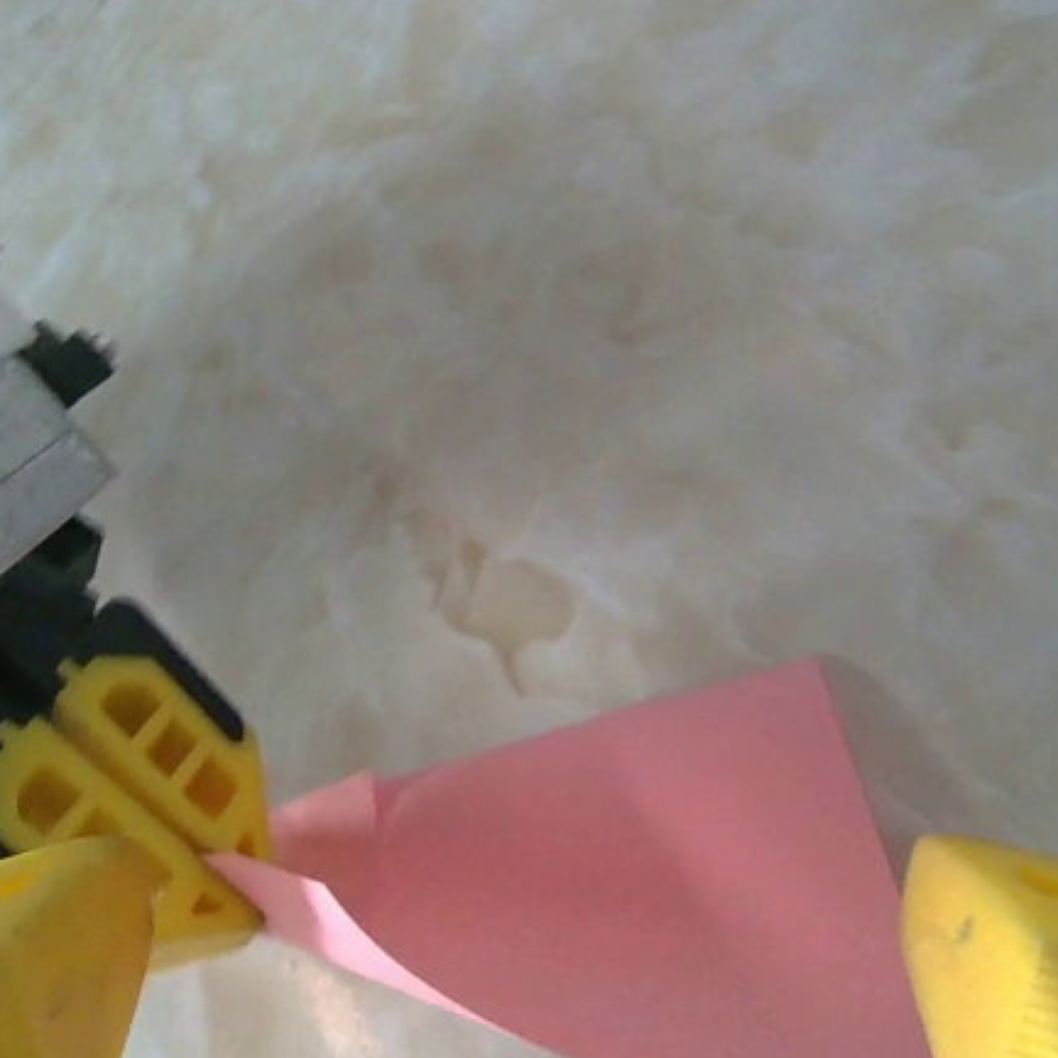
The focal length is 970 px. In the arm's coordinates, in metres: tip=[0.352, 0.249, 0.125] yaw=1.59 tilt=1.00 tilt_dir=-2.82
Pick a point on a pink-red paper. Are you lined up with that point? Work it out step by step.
Pink-red paper: at (650, 887)
Spot straight below the gripper: (770, 953)
Gap right in the picture: about -0.023 m
Gap up in the picture: about 0.012 m
Picture right, in the arm's axes = (cos(yaw), sin(yaw)) = (cos(1.59), sin(1.59)) = (-0.019, 1.000)
Picture up, in the arm's axes = (-sin(yaw), cos(yaw)) = (-1.000, -0.019)
Move = gap right * picture right + gap up * picture up = -0.023 * (-0.019, 1.000) + 0.012 * (-1.000, -0.019) = (-0.012, -0.023) m
New position = tip + move = (0.352, 0.249) + (-0.012, -0.023) = (0.340, 0.226) m
Length of the move = sqrt((-0.012)^2 + (-0.023)^2) = 0.026 m
Lined up (within 0.02 m)? 0.026 >= 0.02, so no
